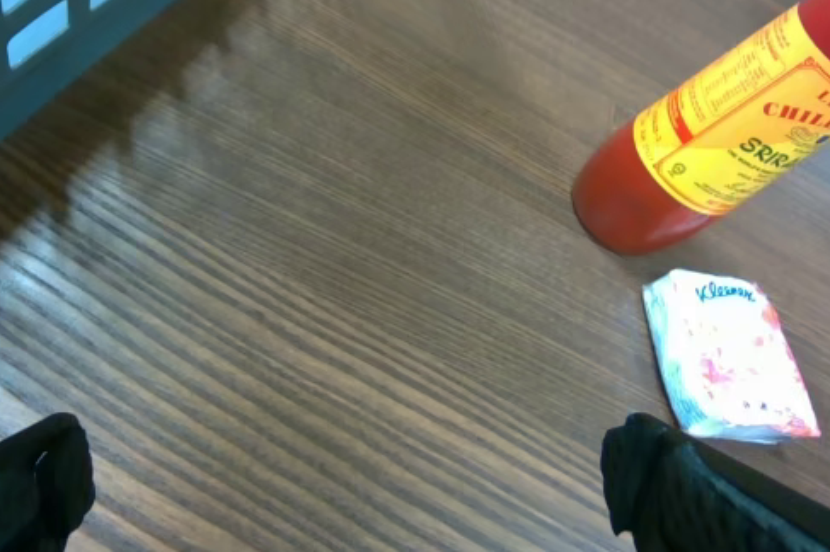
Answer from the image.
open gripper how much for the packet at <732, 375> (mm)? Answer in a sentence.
The estimated width of the packet at <732, 375> is 57mm.
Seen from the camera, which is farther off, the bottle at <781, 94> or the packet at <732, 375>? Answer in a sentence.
Given the bottle at <781, 94> and the packet at <732, 375>, the farther one from the lens is the packet.
